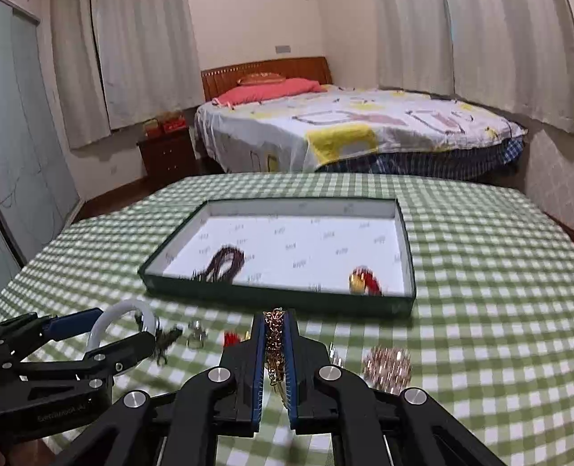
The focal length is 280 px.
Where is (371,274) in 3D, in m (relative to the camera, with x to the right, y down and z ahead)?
(0.096, 0.046, 0.300)

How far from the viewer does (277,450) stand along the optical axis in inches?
6.35

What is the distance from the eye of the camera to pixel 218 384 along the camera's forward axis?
7.1 centimetres

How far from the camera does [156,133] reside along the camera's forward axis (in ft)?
6.933

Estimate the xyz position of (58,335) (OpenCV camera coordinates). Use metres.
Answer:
(-0.174, 0.075, 0.145)

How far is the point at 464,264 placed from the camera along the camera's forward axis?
308 mm

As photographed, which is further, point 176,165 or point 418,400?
point 176,165

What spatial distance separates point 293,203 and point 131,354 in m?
0.357

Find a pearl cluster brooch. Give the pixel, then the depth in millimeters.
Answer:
(388, 363), 208 millimeters

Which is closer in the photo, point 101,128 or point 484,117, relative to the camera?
point 484,117

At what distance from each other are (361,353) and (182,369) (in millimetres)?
174

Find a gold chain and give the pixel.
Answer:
(273, 347)

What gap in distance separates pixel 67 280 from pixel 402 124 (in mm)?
1027

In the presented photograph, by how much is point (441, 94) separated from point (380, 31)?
779mm

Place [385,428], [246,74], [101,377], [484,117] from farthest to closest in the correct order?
[246,74] > [484,117] > [101,377] > [385,428]

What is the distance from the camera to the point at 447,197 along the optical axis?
0.499 m

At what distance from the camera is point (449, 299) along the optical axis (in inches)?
10.50

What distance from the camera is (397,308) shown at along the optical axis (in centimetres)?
25.1

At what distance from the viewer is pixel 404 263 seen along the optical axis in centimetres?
31.0
